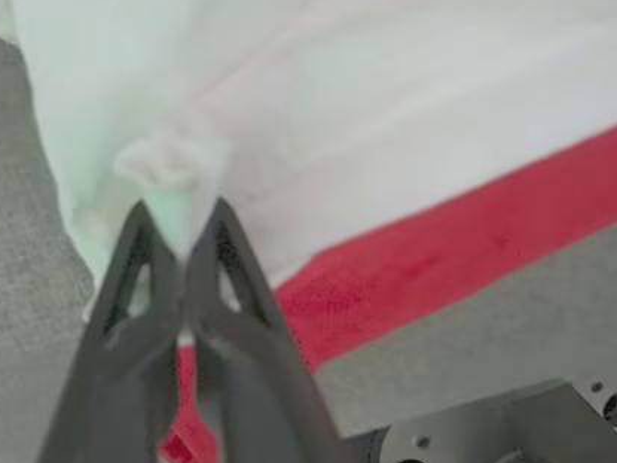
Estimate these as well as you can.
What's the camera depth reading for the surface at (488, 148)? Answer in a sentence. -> It's 0.166 meters away.
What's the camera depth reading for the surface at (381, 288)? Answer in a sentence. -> It's 0.194 meters away.
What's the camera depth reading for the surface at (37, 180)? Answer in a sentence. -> It's 0.161 meters away.
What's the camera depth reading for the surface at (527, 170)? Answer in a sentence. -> It's 0.184 meters away.
